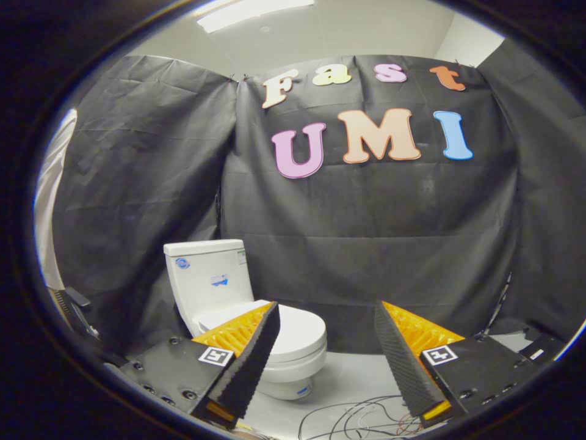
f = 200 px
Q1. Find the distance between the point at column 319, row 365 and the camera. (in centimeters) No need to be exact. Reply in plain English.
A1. Measured from the camera, the point at column 319, row 365 is 42 cm away.

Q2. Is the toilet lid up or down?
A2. Down

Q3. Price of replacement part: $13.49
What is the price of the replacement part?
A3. $13.49

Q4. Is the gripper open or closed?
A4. Open

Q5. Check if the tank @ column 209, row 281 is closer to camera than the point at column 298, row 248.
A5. Yes.

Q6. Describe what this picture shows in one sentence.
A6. A gripper with two black and yellow fingers faces a white toilet in front of black curtains, with colourful letters spelling "Fast UMI" above.

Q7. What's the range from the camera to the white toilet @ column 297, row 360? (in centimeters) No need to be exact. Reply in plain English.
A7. By my estimate, the white toilet @ column 297, row 360 is 38 cm from the camera.

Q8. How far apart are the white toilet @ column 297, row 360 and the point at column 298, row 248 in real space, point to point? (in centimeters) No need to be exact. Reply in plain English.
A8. Between the white toilet @ column 297, row 360 and the point at column 298, row 248, the distance is 59 cm.

